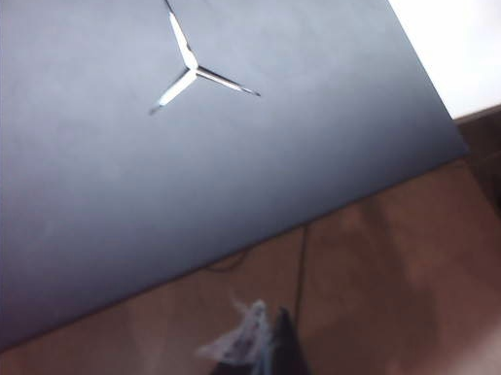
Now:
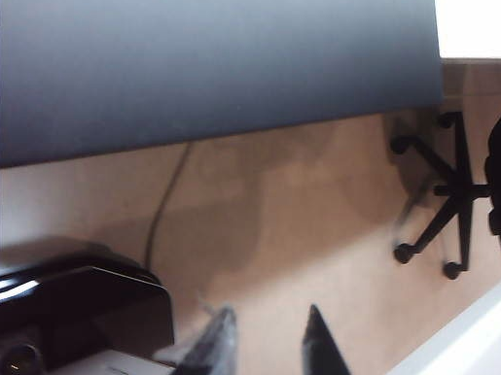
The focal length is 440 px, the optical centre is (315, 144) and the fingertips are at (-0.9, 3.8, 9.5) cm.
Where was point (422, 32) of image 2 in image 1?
[426, 107]
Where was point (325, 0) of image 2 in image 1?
[332, 115]
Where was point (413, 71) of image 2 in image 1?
[428, 136]
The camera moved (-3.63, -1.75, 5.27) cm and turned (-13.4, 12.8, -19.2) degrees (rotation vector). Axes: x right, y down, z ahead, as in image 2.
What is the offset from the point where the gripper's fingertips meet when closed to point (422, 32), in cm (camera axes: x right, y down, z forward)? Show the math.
Same point in image 1: (426, 107)
Lens distortion: small
Corrected for the turn = (426, 107) rotated by (13.4, -12.8, 19.2) degrees = (352, 27)
Shift in x = 352 − 422 = -70 px
Pixels from centre = 352 − 315 = 37 px
Depth = (focal length × move right − pixels from centre × move ahead) ÷ shift = (440 × (-3.63) − 37 × 5.27) ÷ (-70) = (-1597.2 − 194.99) ÷ (-70) = -1792.19 ÷ (-70) = 25.6 cm
Right of the camera = (x − centre x) × depth ÷ focal length = (422 − 315) × 25.6 ÷ 440 = 6.2 cm
Down from the camera = (y − centre y) × depth ÷ focal length = (32 − 144) × 25.6 ÷ 440 = -6.5 cm
Offset = (right, down, depth) − fingertips = (6.2, -6.5, 25.6) − (-0.9, 3.8, 9.5) = (7.1, -10.3, 16.1) cm
If I closed now, would that point be between the fingertips? no
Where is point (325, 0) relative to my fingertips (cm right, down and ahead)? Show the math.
Same point in image 1: (332, 115)
Lens distortion: small
Corrected for the turn = (332, 115) rotated by (13.4, -12.8, 19.2) degrees = (260, -1)
Shift in x = 260 − 325 = -65 px
Pixels from centre = 260 − 315 = -55 px
Depth = (focal length × move right − pixels from centre × move ahead) ÷ shift = (440 × (-3.63) − (-55) × 5.27) ÷ (-65) = (-1597.2 − (-289.85)) ÷ (-65) = -1307.35 ÷ (-65) = 20.1 cm
Right of the camera = (x − centre x) × depth ÷ focal length = (325 − 315) × 20.1 ÷ 440 = 0.5 cm
Down from the camera = (y − centre y) × depth ÷ focal length = (0 − 144) × 20.1 ÷ 440 = -6.6 cm
Offset = (right, down, depth) − fingertips = (0.5, -6.6, 20.1) − (-0.9, 3.8, 9.5) = (1.4, -10.4, 10.6) cm
If I closed now, would that point be between the fingertips? no
